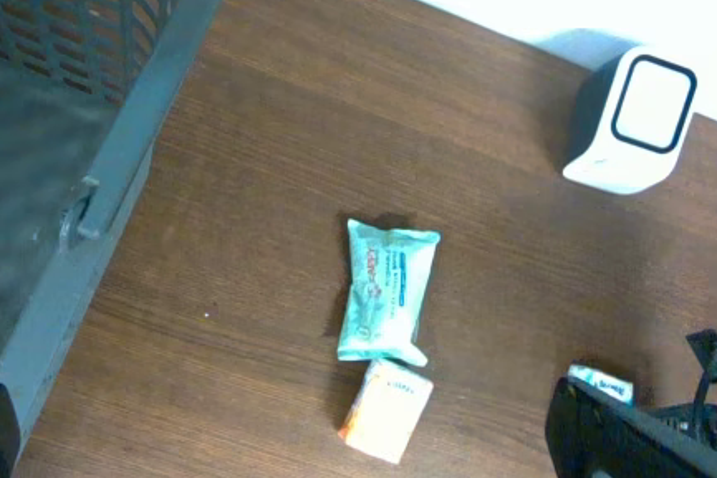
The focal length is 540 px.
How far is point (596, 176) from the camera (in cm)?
54.9
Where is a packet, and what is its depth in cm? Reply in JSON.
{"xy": [393, 253], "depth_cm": 49.1}
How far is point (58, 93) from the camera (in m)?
0.483
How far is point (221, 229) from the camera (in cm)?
49.4
